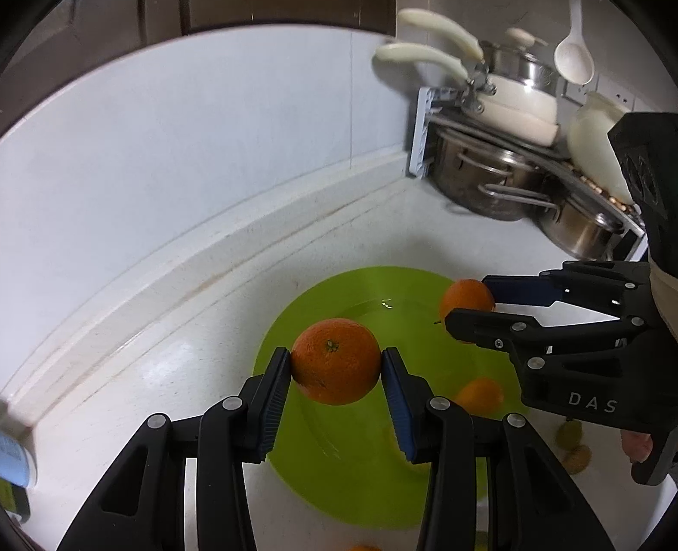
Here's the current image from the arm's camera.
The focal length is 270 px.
<question>Give me the depth of point column 473, row 364. Give it in cm. No need to be exact.</question>
<answer>19cm</answer>
<question>Tell me the distance from the viewpoint to the green plate seen at column 296, row 481. Give it in cm. No need to be exact.</question>
<answer>13cm</answer>
<question>I need the actual distance from the green plate seen at column 296, row 481 to point column 199, row 322, not the on-screen one. Give it in cm. No need to be exact.</question>
<answer>17cm</answer>
<question>Point column 184, row 139 and point column 299, row 370: which is further from the camera?</question>
<answer>point column 184, row 139</answer>
<question>Calculate the distance from point column 372, row 145 to point column 184, row 139. Give it in cm. No need to be exact.</question>
<answer>27cm</answer>
<question>Report the depth difference of point column 240, row 244 with respect to point column 199, row 322. Give it in cm. No need to be exact.</question>
<answer>4cm</answer>
